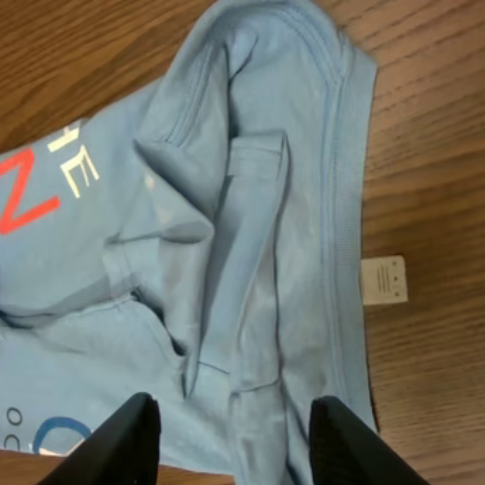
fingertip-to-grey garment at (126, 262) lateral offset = left by 6.6cm
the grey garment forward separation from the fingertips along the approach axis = 18.0cm
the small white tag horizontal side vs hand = right
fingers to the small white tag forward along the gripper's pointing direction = 15.4cm
